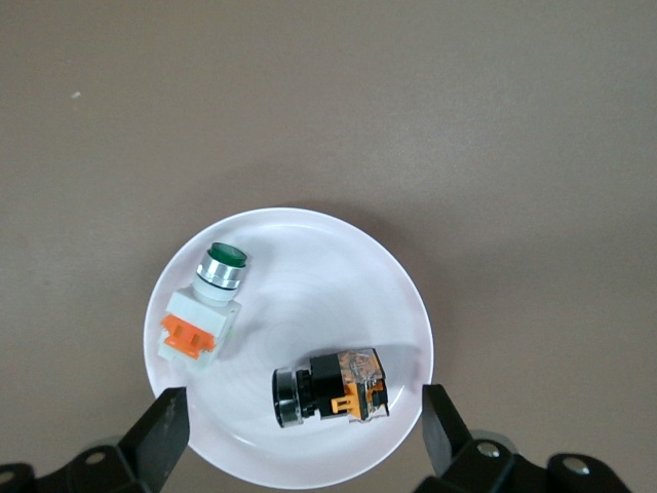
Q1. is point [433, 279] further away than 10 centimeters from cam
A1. yep

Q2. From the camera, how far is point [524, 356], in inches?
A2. Close to 10.0 inches.

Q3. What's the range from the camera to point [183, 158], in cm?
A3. Looks like 25.7 centimeters.

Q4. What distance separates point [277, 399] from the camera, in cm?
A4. 22.9 centimeters or so.

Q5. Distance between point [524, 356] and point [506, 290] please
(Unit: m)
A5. About 0.046 meters, straight-line.

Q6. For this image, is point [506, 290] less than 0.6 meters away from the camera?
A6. yep

